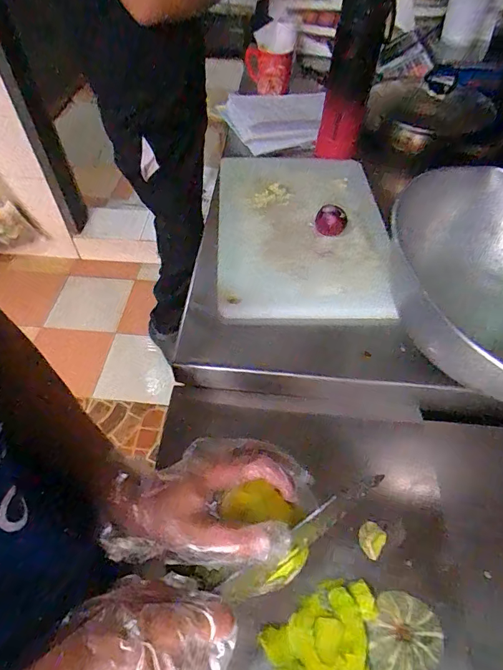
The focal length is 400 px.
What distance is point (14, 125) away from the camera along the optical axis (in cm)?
128.9

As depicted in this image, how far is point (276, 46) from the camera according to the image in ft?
3.339

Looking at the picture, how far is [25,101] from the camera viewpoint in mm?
1252

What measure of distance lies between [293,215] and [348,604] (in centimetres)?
49.8

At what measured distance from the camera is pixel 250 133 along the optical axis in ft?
2.552

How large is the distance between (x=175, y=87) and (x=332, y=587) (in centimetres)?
103.7

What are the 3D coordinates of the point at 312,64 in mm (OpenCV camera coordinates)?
(154, -677, 996)

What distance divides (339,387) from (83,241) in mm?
1537

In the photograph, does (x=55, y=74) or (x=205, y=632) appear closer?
(x=205, y=632)

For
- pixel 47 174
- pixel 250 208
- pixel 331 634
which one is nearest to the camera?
pixel 331 634

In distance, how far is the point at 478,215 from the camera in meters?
0.538

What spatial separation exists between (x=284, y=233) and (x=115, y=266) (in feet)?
4.226

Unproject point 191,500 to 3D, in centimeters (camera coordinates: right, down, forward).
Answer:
(-4.5, 12.6, 30.2)

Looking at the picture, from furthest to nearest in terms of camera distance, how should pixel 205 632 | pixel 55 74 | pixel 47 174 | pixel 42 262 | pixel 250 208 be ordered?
pixel 42 262
pixel 47 174
pixel 55 74
pixel 250 208
pixel 205 632

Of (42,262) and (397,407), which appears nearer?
(397,407)

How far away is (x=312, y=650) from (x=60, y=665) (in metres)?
0.207

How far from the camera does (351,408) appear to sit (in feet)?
1.588

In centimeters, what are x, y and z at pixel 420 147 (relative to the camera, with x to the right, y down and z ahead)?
(31.8, -35.2, 74.7)

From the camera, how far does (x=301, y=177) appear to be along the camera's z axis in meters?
0.690

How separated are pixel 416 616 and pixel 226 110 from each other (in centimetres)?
86.4

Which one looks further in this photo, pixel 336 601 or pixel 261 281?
pixel 261 281

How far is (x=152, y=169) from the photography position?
99.3 centimetres

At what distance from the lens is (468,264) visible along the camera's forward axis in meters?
0.558
